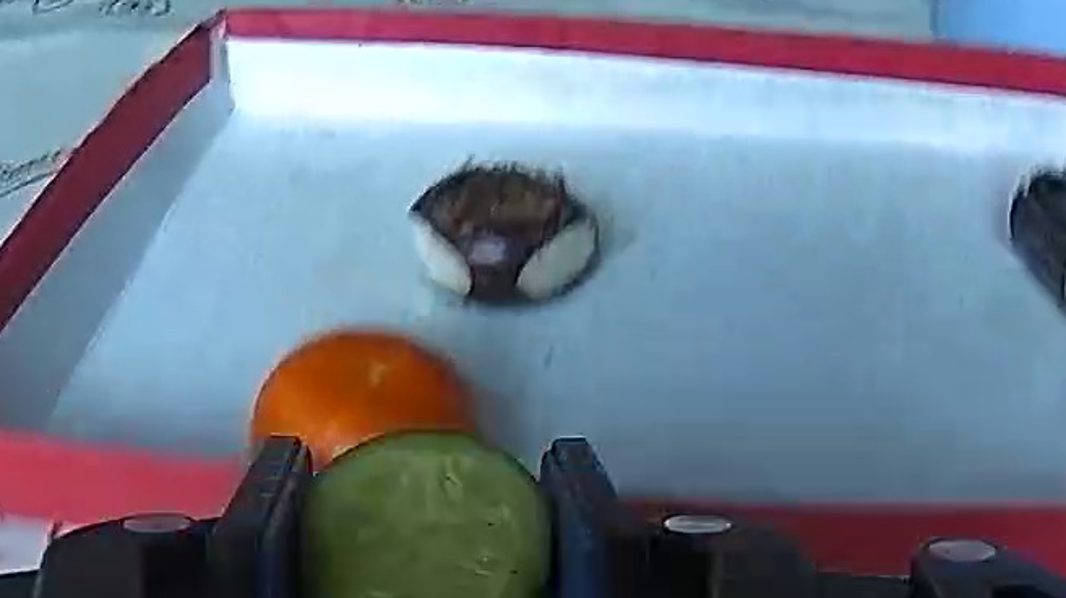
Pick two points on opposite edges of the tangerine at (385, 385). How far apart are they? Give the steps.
True span ≈ 4.0 cm
Endpoints: (251, 413), (458, 371)
Span in the image = √((458 − 251)² + (413 − 371)²) = 211 px
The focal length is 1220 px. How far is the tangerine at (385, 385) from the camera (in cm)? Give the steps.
Distance from the camera = focal length × true span ÷ span in the image = 1220 × 4.0 ÷ 211 = 23.1 cm
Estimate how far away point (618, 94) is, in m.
0.36
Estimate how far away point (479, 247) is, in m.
0.29
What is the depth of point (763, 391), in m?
0.26
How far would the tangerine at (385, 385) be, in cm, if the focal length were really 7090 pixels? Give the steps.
Distance from the camera = focal length × true span ÷ span in the image = 7090 × 4.0 ÷ 211 = 134.4 cm
